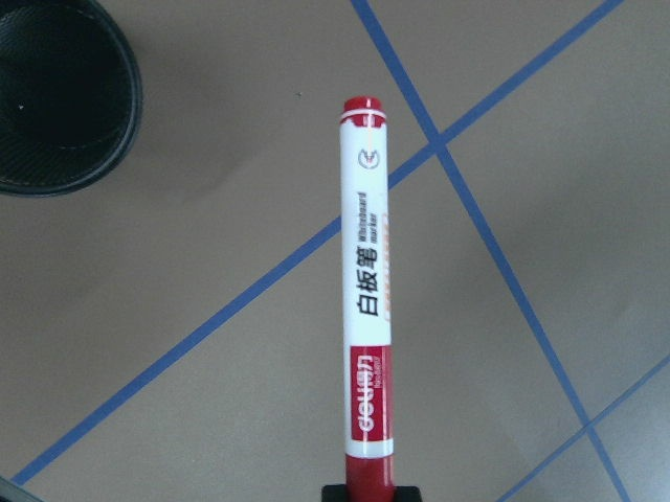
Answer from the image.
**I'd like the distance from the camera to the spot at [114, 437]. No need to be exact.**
That's 384 mm.

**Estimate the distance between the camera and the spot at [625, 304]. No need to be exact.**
The camera is 518 mm from the spot at [625, 304].

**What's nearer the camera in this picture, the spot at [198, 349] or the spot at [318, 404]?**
Closer: the spot at [198, 349]

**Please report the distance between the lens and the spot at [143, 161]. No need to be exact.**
319 mm from the camera.

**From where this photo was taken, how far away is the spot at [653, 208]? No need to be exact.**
Approximately 479 mm.

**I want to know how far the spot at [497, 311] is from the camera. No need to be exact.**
464 mm from the camera.

